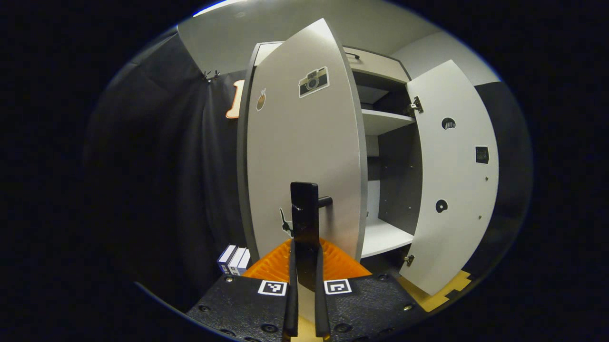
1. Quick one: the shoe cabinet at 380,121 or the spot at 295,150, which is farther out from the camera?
The shoe cabinet at 380,121.
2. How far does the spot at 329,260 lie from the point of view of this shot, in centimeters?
9.8 cm.
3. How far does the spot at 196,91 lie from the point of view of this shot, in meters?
0.571 m.
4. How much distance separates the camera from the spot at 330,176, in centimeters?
14.5 cm.
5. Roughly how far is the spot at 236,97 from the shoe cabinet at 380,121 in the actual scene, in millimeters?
751 mm.
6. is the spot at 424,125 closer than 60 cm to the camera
Yes.
